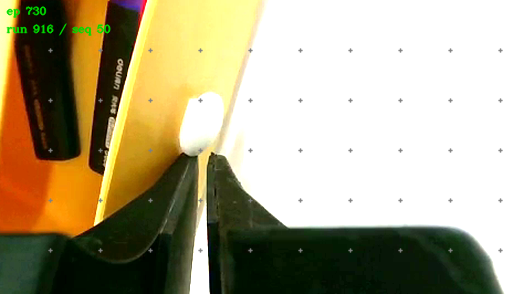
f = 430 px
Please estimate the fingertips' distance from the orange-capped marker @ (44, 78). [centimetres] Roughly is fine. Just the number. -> 9
